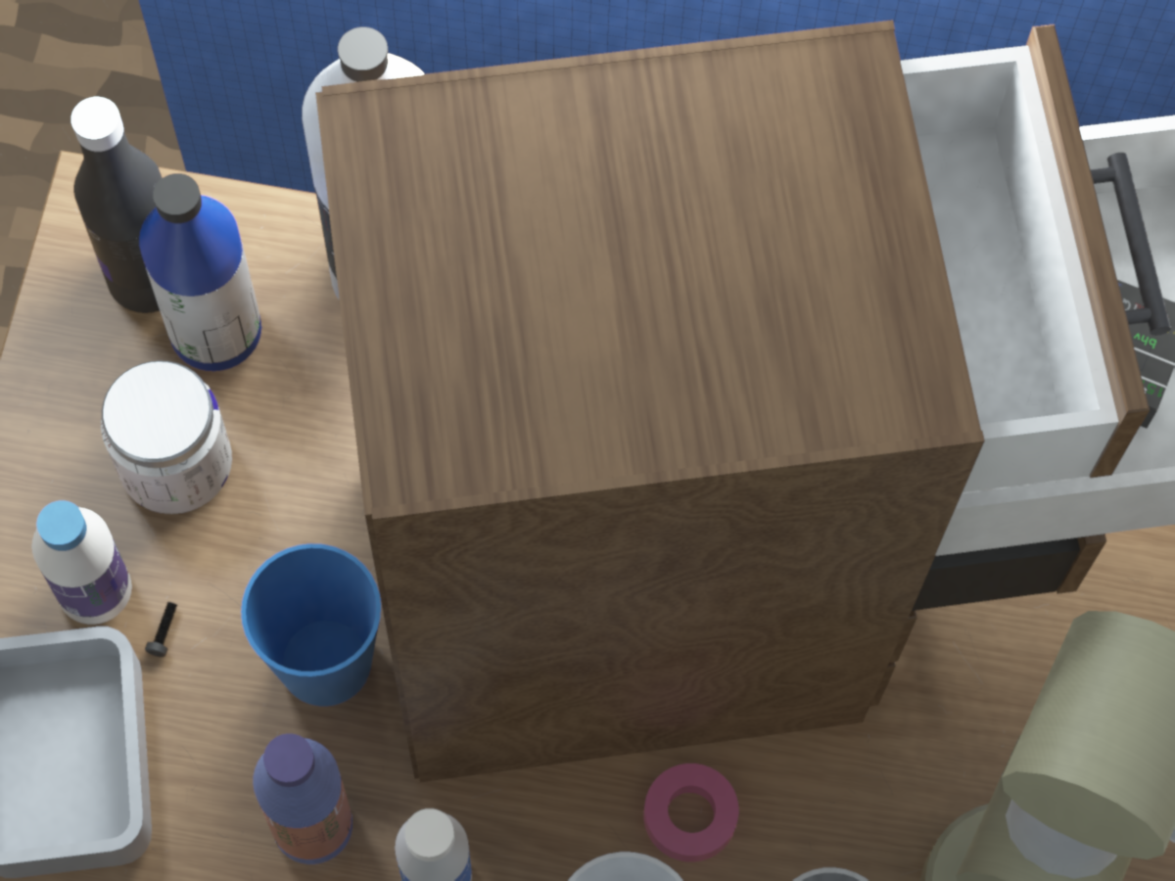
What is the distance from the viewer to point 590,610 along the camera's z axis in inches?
54.73

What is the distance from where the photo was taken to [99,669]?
1.70 metres

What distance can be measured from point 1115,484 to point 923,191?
20.4 cm

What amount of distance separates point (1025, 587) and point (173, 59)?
3.169 feet

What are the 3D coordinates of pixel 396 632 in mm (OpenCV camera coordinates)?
(-105, 106, 1378)

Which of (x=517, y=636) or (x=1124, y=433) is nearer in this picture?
(x=1124, y=433)

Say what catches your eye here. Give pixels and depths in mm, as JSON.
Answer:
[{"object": "cup", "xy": [313, 621], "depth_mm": 1715}]

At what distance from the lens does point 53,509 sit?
1610mm

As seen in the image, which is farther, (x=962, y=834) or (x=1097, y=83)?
(x=1097, y=83)

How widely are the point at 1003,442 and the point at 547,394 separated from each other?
0.766 ft

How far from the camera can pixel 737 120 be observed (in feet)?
4.26

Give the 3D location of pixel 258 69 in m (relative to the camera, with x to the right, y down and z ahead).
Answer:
(-0.278, -0.313, 2.116)

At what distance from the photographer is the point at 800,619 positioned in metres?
1.46

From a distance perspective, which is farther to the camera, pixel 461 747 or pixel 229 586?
pixel 229 586

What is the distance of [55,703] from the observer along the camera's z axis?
5.558 feet

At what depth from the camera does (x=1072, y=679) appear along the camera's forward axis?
50.43 inches

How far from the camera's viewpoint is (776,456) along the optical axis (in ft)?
4.02

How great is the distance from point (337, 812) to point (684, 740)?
24.5 cm
